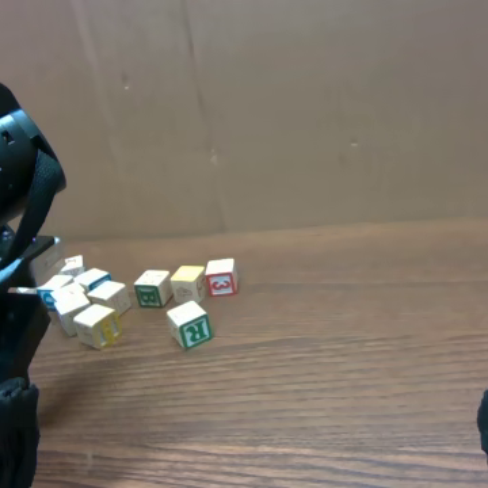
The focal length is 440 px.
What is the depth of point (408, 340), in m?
0.383
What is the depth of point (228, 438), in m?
0.313
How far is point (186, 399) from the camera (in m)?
0.353
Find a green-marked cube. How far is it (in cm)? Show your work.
Pixel: (191, 326)
Edges: (183, 304), (196, 344)
Span in the image = √((196 - 183)² + (344 - 304)²) = 42 px
Real span ≈ 3.9 cm
Depth = focal length × real span / span in the image = 440 × 3.9 / 42 = 40.9 cm
